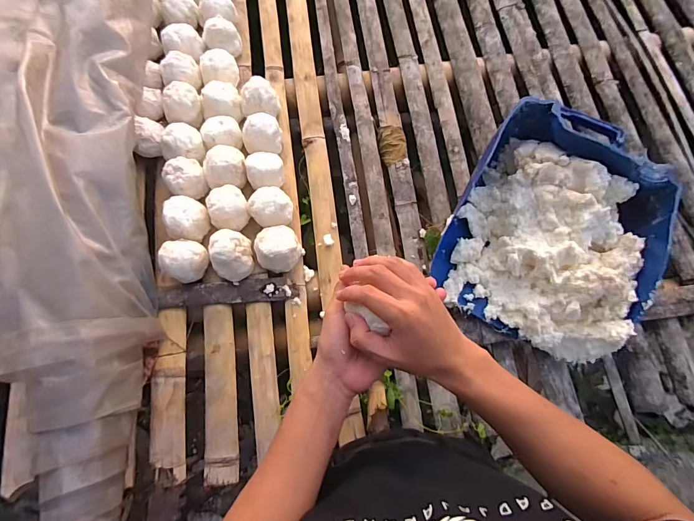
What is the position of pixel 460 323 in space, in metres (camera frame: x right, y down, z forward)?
(0.184, 0.102, 0.625)

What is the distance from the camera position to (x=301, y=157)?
738 millimetres

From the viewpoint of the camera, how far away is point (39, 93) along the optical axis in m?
0.607

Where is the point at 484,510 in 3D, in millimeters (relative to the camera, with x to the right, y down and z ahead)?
(111, 202, 310)

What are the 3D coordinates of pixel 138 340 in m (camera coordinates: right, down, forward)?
(-0.303, 0.116, 0.559)

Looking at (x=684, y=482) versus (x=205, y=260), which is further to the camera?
(x=684, y=482)

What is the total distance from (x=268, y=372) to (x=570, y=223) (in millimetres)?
518

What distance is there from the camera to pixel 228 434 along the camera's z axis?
0.566 metres

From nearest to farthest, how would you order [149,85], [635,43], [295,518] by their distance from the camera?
[295,518] → [149,85] → [635,43]

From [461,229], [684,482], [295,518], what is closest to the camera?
[295,518]

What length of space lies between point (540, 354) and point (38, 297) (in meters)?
0.733

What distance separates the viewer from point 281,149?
70.4 centimetres

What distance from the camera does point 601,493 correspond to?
0.349 metres

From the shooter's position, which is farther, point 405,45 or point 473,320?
point 405,45

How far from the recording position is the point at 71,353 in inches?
19.51

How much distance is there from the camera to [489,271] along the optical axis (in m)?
0.623

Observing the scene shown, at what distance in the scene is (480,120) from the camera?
74.7 centimetres

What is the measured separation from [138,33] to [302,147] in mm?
351

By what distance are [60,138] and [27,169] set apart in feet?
0.234

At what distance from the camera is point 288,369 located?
0.609m

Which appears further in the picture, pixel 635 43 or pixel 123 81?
pixel 635 43

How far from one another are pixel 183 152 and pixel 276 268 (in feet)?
0.861

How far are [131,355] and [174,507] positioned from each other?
3.055 feet
